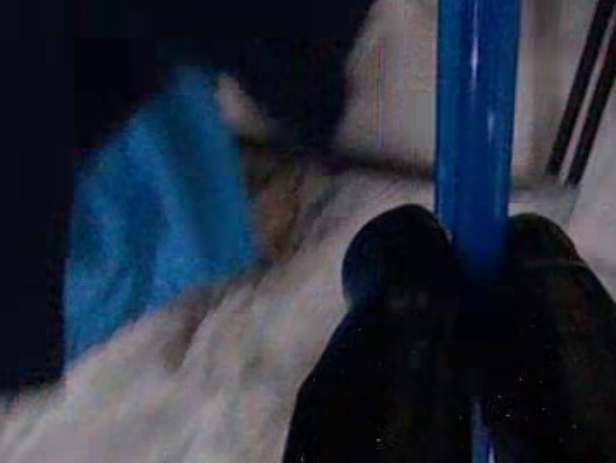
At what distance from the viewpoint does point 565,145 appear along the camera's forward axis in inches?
29.60

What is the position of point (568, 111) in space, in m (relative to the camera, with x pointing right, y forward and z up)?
(0.284, 0.733, 0.131)

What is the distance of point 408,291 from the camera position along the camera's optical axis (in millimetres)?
73

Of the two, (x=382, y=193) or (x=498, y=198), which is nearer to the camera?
(x=498, y=198)

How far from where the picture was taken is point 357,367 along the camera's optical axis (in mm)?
66

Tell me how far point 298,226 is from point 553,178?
0.983ft

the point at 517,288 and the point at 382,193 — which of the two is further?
the point at 382,193

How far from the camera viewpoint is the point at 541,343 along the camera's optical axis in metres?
0.07

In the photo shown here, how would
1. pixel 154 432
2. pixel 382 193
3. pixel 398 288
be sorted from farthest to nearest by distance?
pixel 382 193 → pixel 154 432 → pixel 398 288

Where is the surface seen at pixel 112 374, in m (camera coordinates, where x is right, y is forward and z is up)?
(-0.200, 0.767, -0.149)

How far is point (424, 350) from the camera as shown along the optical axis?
0.07 m

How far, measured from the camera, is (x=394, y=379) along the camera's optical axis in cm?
6.4

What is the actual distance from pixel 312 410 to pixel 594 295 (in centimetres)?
3.3

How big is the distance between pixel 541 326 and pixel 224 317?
727 mm

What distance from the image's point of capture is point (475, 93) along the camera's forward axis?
0.07m

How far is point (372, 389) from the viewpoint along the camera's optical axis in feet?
0.21

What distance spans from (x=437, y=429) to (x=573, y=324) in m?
0.02
